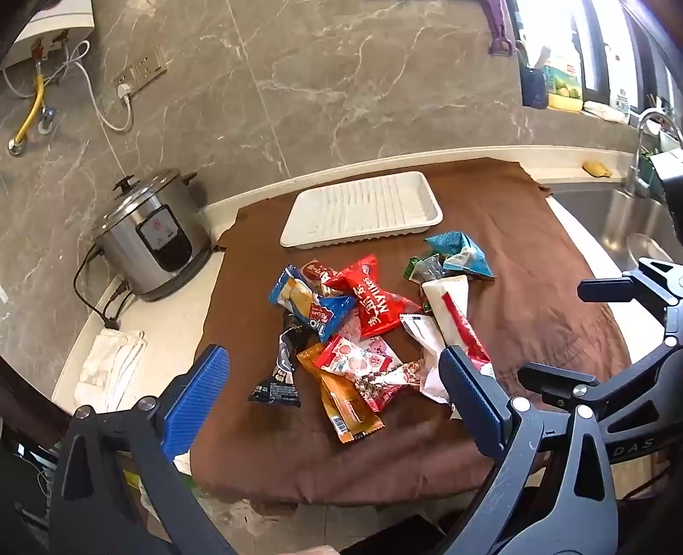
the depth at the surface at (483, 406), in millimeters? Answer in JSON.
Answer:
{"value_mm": 70}
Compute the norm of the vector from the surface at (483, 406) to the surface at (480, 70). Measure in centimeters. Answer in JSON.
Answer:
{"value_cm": 65.6}
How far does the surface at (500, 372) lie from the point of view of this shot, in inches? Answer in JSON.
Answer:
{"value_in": 8.8}
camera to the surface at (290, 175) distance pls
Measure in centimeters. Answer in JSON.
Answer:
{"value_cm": 58.7}
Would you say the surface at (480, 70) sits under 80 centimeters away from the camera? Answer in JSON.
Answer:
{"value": true}
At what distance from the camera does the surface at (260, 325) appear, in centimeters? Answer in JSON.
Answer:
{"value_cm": 35.7}
